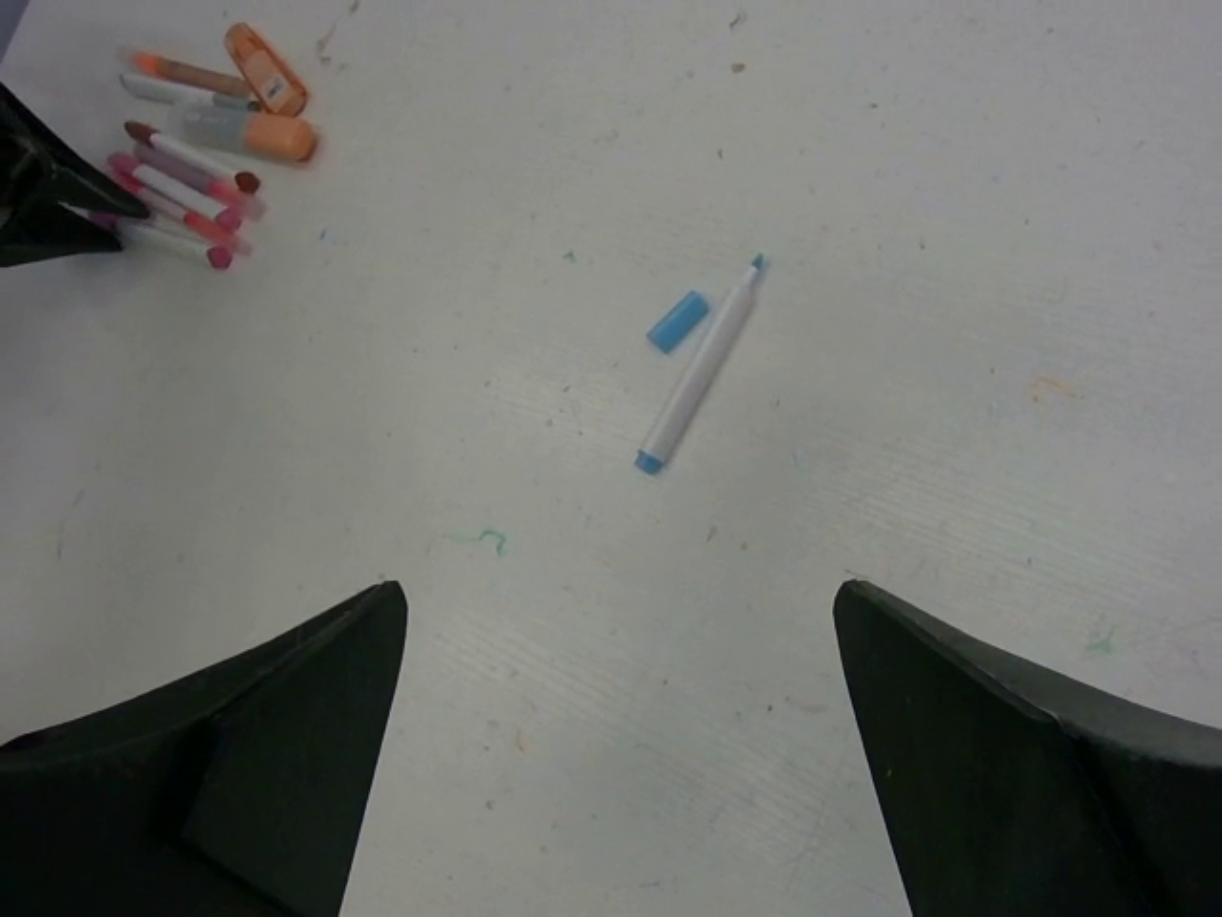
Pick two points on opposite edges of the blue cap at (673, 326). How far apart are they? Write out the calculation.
Real size ≈ 3.0 cm
Endpoints: (656, 344), (702, 298)
Size in the image = √((702 − 656)² + (344 − 298)²) = 65 px
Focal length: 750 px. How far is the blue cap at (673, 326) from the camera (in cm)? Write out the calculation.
Distance from the camera = focal length × real size ÷ size in the image = 750 × 3.0 ÷ 65 = 34.6 cm
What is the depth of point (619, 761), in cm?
32.7
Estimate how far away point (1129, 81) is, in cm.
31.5
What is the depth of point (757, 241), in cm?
35.2
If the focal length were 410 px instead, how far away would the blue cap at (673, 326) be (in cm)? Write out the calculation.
Distance from the camera = focal length × real size ÷ size in the image = 410 × 3.0 ÷ 65 = 18.9 cm
